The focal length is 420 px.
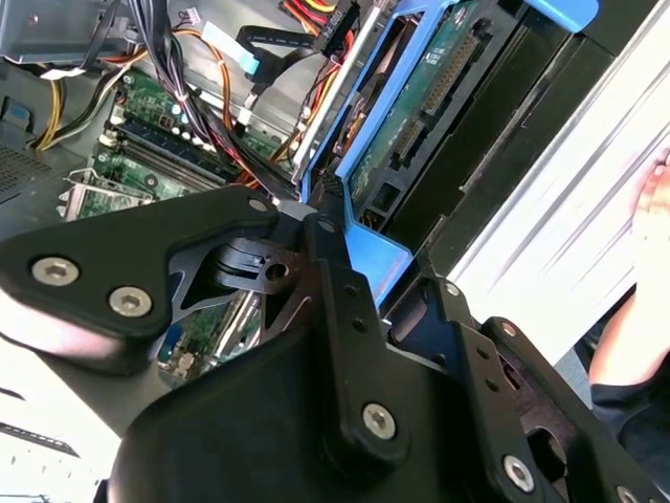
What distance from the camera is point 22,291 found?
0.059 meters

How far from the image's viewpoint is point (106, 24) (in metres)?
0.248

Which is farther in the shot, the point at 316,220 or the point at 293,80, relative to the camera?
the point at 293,80

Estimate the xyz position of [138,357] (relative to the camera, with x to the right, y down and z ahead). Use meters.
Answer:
(-0.031, 0.017, 0.066)

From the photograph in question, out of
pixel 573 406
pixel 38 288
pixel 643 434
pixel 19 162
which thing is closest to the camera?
pixel 38 288

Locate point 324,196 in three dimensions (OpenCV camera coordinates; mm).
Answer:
(-3, -19, 146)

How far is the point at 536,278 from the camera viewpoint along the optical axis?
436 millimetres

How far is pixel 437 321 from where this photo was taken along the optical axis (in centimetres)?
10.9

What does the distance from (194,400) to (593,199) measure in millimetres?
440

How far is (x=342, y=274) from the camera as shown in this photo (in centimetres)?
9.4

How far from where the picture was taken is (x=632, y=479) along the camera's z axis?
0.080 metres

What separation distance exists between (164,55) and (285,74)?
11.0 cm

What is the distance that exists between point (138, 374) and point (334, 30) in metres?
0.150

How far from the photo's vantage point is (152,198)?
0.370m

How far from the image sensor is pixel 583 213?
40.4cm

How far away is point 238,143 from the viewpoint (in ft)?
0.971

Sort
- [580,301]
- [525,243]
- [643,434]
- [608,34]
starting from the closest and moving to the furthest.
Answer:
[608,34]
[525,243]
[580,301]
[643,434]

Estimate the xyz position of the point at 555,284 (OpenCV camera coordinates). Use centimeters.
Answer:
(23.6, 3.7, 43.9)

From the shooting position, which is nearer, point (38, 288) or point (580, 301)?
point (38, 288)

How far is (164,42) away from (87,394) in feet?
0.827

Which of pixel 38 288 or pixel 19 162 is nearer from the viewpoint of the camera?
pixel 38 288

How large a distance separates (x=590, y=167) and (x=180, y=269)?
0.412 m

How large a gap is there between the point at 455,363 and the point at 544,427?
0.093 ft
